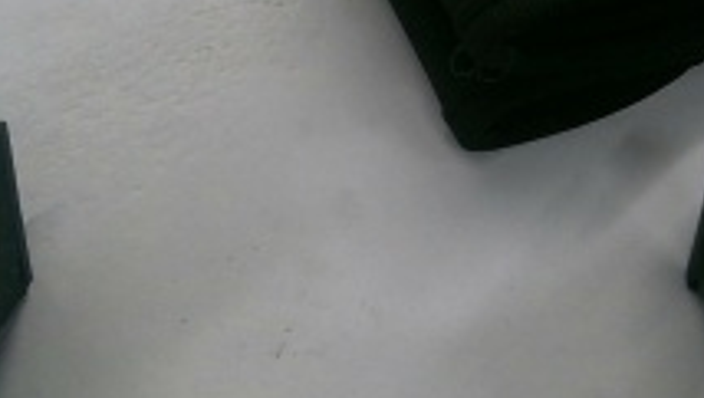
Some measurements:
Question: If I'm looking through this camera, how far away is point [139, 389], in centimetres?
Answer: 9.1

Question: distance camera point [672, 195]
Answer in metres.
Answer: 0.109

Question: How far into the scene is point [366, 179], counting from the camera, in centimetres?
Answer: 10.6

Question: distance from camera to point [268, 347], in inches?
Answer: 3.7

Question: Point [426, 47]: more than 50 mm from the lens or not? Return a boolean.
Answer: True

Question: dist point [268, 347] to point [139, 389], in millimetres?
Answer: 17

